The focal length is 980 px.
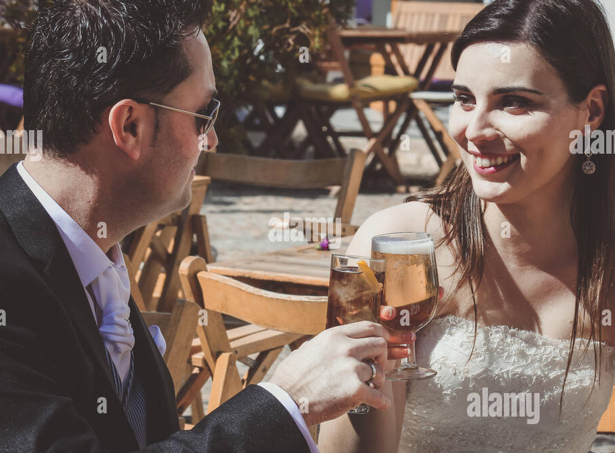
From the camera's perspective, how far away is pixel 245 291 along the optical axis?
8.65 feet

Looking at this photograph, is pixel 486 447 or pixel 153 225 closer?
pixel 486 447

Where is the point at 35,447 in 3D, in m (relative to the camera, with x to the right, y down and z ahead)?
(-0.33, 0.27, 1.19)

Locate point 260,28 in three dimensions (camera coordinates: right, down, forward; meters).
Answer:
(-0.36, -1.51, 7.57)

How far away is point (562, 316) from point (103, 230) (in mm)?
1081

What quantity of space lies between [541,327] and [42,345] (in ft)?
3.93

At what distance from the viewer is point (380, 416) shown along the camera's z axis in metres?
1.89

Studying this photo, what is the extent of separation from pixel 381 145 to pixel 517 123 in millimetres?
7200

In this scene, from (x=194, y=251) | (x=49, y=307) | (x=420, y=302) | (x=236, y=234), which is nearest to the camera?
(x=49, y=307)

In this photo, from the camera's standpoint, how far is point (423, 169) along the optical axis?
33.7 feet

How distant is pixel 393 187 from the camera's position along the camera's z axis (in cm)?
917

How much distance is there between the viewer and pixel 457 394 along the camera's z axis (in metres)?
2.15

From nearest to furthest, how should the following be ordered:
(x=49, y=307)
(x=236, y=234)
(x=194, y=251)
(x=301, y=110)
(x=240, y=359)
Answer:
1. (x=49, y=307)
2. (x=240, y=359)
3. (x=194, y=251)
4. (x=236, y=234)
5. (x=301, y=110)

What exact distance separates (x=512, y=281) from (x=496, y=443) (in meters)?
0.36

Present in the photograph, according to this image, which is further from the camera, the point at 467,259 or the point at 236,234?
the point at 236,234

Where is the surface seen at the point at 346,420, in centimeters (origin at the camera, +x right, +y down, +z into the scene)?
(7, 37, 186)

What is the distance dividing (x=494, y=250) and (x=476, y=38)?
461mm

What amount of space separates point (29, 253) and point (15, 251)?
0.03 meters

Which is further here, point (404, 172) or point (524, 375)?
point (404, 172)

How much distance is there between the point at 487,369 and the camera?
2138mm

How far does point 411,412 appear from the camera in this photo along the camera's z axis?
2169mm

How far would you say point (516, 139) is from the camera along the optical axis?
1.95 metres

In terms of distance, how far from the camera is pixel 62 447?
1212 mm
